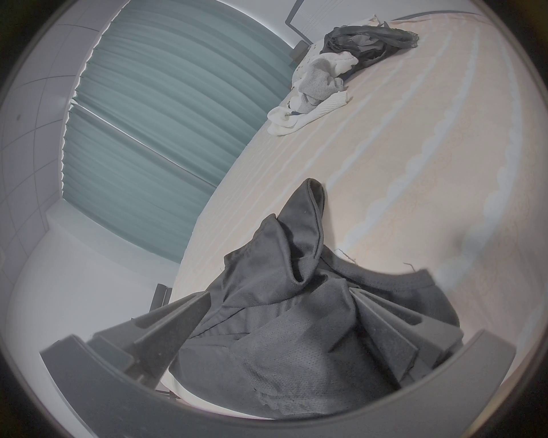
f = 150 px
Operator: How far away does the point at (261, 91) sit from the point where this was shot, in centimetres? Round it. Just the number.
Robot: 119
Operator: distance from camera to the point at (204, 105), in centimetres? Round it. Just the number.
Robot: 114
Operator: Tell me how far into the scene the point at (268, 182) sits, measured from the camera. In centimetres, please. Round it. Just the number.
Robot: 34
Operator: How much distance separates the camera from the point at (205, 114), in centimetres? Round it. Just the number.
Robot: 119
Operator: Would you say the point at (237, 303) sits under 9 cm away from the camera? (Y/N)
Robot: N
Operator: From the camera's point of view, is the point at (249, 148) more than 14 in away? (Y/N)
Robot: Y
